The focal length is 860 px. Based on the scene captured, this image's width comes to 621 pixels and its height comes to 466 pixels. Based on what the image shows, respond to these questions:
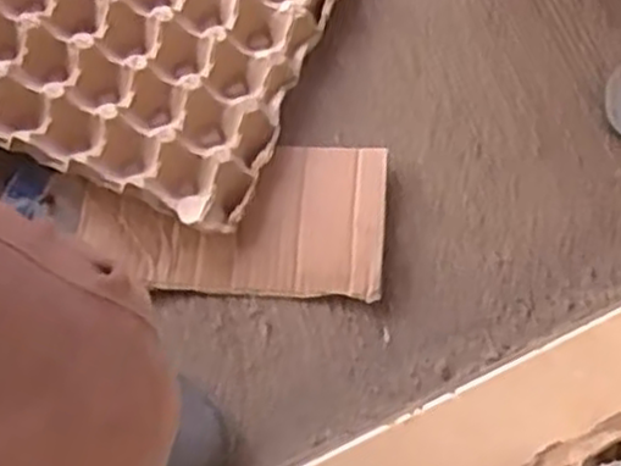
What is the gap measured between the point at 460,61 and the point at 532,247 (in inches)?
7.16

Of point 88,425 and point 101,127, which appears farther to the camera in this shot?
point 101,127

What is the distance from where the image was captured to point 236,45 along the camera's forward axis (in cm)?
74.5

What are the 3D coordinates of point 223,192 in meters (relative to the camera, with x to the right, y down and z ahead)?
(-0.070, -0.034, 0.715)

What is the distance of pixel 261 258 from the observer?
723 millimetres

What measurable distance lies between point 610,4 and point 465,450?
17.08 inches

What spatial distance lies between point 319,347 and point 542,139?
267mm

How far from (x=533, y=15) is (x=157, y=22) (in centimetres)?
34.1

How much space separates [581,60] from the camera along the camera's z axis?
2.484 ft

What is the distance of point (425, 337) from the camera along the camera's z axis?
702 mm

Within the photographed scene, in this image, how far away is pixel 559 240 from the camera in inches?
28.34

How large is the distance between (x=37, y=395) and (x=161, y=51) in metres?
0.539

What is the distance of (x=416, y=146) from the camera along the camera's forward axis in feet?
2.435

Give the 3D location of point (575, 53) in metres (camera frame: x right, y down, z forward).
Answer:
(0.243, -0.165, 0.760)

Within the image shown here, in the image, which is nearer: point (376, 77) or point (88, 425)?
point (88, 425)

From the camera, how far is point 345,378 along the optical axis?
70.5cm

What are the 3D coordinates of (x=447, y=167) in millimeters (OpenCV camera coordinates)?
(120, -57, 744)

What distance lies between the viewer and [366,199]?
0.714 metres

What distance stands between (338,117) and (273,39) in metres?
0.092

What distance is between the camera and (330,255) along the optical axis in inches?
28.01
